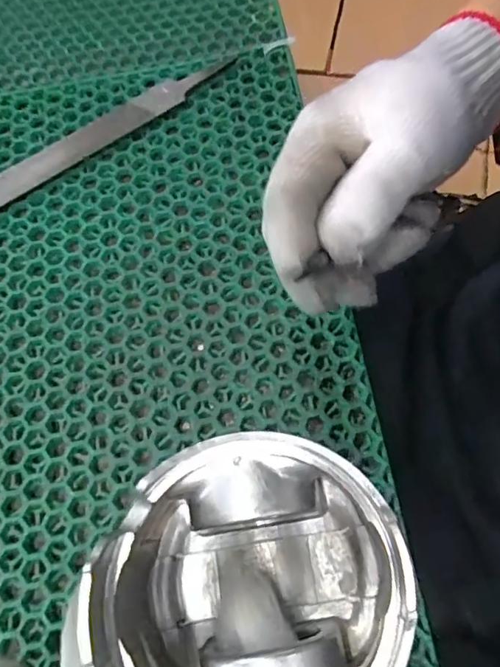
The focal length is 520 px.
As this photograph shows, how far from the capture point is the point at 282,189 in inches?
7.44

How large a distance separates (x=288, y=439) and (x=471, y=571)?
0.829 feet

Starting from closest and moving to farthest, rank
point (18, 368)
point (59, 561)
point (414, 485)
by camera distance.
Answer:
point (59, 561), point (18, 368), point (414, 485)

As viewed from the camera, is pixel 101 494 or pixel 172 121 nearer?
pixel 101 494

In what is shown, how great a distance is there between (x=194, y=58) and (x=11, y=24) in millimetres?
145

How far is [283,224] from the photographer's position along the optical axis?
186 millimetres

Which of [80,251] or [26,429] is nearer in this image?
[26,429]

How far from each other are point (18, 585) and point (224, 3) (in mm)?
380

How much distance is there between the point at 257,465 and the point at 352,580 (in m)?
0.07

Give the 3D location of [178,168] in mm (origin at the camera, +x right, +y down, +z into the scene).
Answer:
(-41, -98, 314)

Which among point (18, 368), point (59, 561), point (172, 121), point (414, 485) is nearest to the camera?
point (59, 561)

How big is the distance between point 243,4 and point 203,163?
14.4 centimetres

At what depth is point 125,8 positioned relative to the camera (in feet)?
1.26

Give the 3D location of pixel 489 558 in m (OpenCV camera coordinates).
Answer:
(0.160, 0.151, 0.333)

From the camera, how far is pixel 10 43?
1.248 ft

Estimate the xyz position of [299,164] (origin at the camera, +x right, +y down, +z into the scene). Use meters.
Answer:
(0.019, -0.062, 0.191)

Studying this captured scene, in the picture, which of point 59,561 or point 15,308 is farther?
point 15,308

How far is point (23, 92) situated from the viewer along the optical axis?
1.152 feet

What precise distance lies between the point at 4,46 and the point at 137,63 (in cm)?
10.0

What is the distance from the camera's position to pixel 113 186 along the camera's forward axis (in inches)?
12.43

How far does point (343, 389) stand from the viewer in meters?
0.25

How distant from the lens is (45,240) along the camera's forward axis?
30.5cm

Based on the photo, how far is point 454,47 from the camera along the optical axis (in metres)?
0.21
